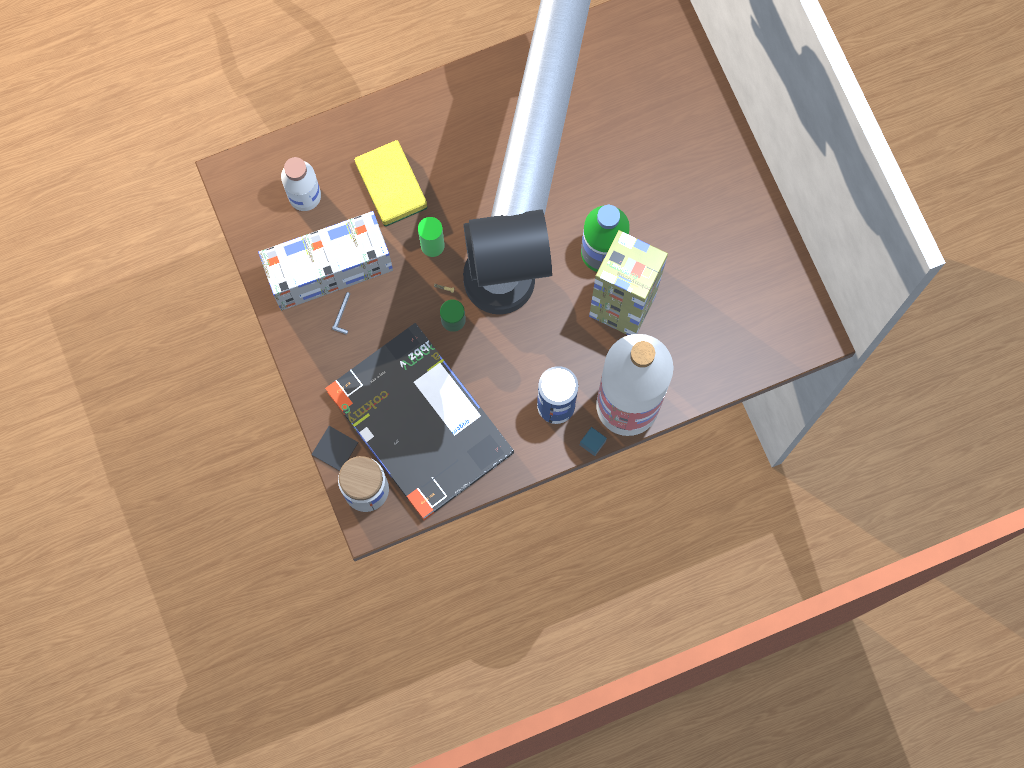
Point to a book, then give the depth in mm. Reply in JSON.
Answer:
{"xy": [419, 421], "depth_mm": 2521}

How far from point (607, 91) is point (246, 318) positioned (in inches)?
43.42

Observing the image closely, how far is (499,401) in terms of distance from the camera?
255.5cm

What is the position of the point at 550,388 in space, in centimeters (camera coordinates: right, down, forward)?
(5.1, 0.6, 242.2)

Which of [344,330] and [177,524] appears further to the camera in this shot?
[177,524]

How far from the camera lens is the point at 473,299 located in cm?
255.8

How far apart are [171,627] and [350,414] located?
3.352 feet

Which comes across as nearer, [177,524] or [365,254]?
[365,254]

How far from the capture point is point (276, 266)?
2509mm

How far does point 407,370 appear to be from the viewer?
2.54 metres

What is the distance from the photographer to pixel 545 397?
7.943 ft

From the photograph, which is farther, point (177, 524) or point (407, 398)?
point (177, 524)

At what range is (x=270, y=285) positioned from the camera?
2503 millimetres

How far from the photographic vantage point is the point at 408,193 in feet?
8.51

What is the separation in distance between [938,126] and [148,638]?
1.81m

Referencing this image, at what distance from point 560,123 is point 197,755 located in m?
1.67

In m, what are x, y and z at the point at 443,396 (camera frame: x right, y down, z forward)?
(-0.095, 0.017, 2.529)

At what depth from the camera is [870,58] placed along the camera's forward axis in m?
3.61

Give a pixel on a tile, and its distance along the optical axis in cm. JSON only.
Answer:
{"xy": [334, 448], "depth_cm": 253.7}
